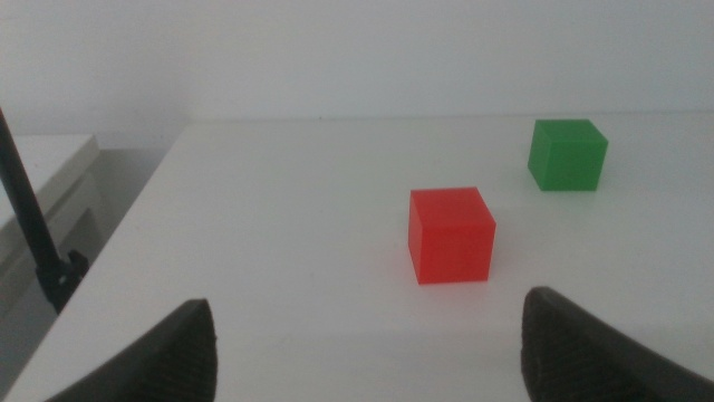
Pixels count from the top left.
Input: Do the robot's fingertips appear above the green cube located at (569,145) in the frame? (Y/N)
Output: N
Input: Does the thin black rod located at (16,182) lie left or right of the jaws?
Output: Left
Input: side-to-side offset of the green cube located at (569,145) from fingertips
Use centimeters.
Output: Right: 18.6 centimeters
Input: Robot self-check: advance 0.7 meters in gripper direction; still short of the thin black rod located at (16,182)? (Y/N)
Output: N
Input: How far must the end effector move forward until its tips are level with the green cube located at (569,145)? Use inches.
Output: Around 13.2 inches
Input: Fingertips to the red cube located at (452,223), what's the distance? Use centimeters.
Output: Around 22.8 centimeters
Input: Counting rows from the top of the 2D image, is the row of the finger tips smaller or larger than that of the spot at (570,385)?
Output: Smaller
